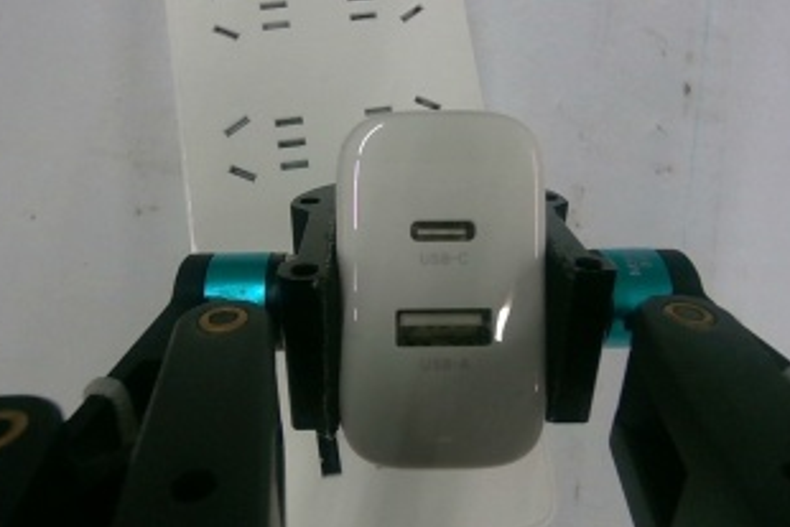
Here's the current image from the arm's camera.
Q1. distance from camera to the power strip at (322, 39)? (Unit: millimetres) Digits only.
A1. 157

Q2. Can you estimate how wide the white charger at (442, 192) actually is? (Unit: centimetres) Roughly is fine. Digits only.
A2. 3

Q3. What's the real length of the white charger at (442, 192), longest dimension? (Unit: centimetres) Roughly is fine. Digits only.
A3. 6

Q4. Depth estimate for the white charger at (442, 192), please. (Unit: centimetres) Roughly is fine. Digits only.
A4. 9

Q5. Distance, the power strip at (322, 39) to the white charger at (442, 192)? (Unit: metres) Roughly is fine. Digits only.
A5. 0.09

